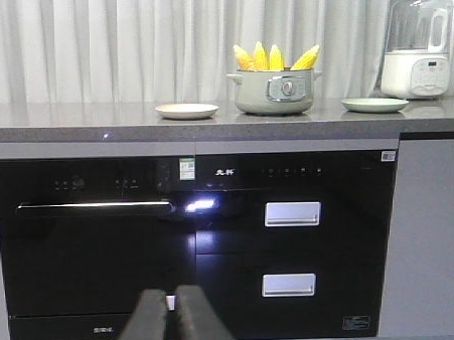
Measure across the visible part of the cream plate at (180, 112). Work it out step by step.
Actual span ≈ 17.3 cm
Endpoints: (157, 112), (215, 112)
Apparent span = 215 - 157 = 58 px
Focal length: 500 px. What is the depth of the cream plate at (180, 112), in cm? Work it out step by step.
Depth = focal length * actual span / apparent span = 500 * 17.3 / 58 = 149.1 cm
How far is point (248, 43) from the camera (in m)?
1.919
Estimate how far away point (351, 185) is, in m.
1.460
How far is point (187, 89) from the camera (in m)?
1.959
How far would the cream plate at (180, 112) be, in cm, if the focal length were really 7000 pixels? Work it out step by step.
Depth = focal length * actual span / apparent span = 7000 * 17.3 / 58 = 2087.9 cm
